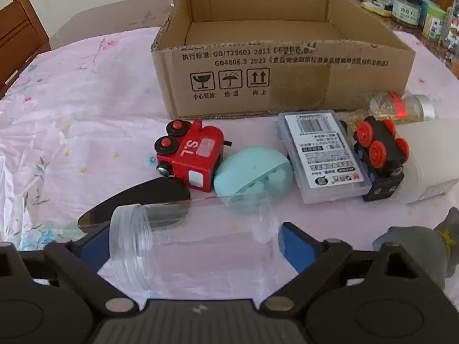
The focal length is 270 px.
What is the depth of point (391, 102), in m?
0.189
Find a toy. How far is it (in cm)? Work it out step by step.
Location: (189, 153)
Edge pixels: (159, 138), (219, 163)
Size in the image = sqrt((219 - 159)**2 + (163 - 138)**2) = 65 px
Real size ~ 5.0 cm
Depth = focal length * real size / size in the image = 270 * 5.0 / 65 = 20.8 cm
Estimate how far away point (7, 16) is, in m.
0.435
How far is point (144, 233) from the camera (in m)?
0.135
